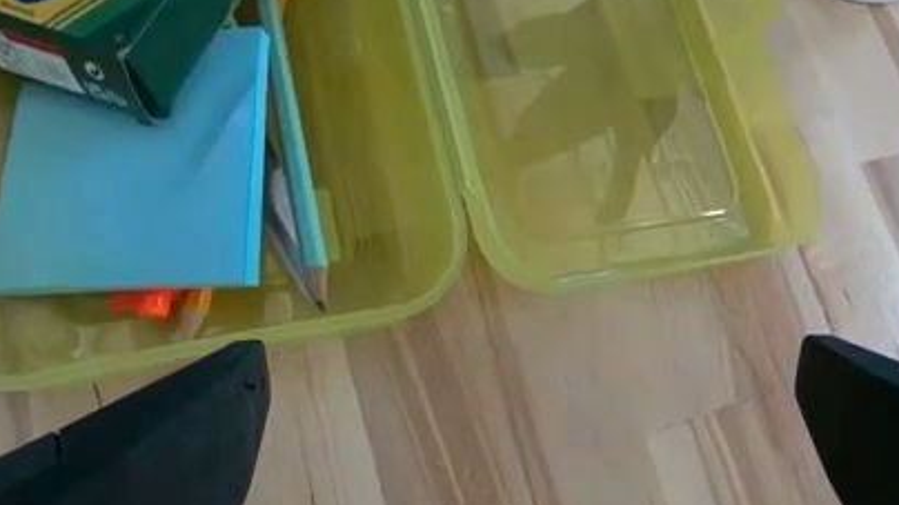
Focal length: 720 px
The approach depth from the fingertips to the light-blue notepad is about 9.3 centimetres.
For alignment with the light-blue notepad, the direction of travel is left.
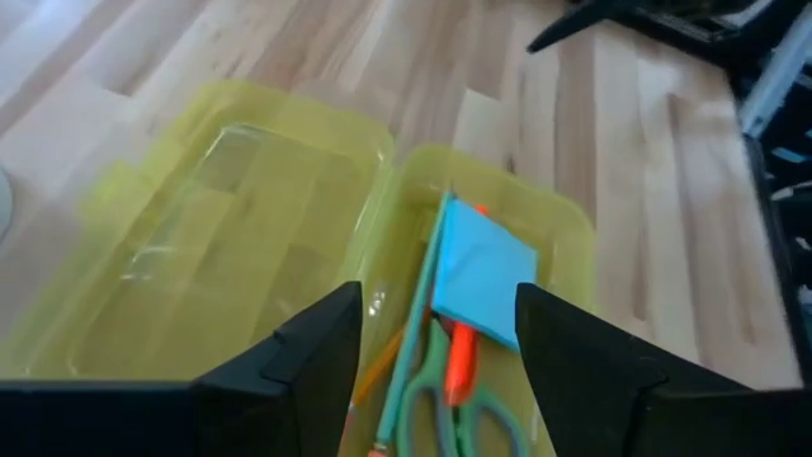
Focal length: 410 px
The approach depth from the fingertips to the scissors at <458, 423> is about 8.3 centimetres.
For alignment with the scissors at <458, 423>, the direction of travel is right.
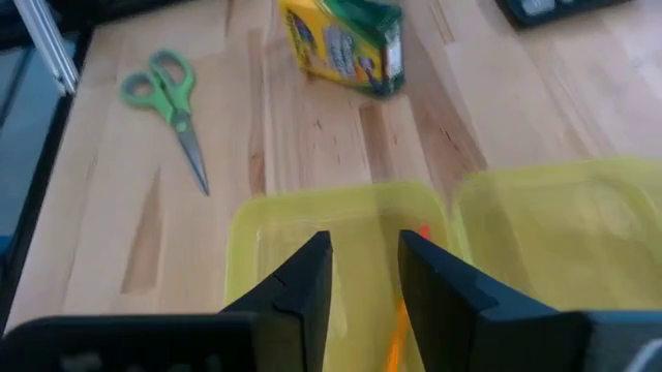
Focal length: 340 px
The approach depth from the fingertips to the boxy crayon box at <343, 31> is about 18.4 centimetres.
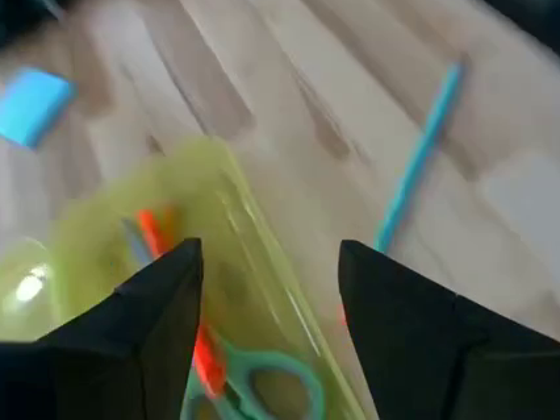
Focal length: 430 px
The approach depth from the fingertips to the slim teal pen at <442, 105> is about 18.2 centimetres.
